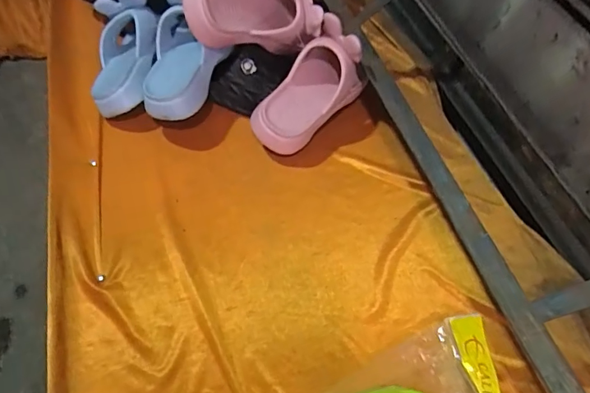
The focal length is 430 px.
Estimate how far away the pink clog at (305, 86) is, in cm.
63.6
